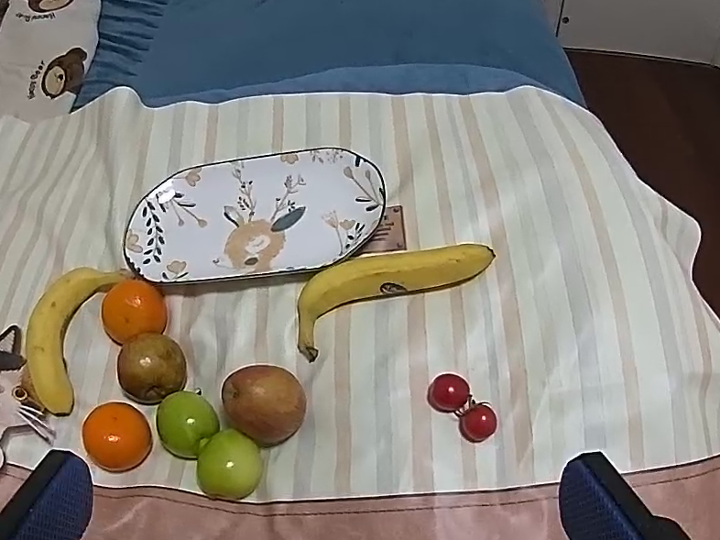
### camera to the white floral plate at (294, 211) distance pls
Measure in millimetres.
Estimated at 586 millimetres.

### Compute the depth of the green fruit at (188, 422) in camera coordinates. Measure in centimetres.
Approximately 48.3 centimetres.

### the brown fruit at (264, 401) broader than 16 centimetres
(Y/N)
N

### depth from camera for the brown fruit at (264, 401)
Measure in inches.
Maybe 18.0 inches.

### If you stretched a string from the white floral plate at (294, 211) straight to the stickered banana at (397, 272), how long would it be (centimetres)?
Roughly 14.7 centimetres in a straight line.

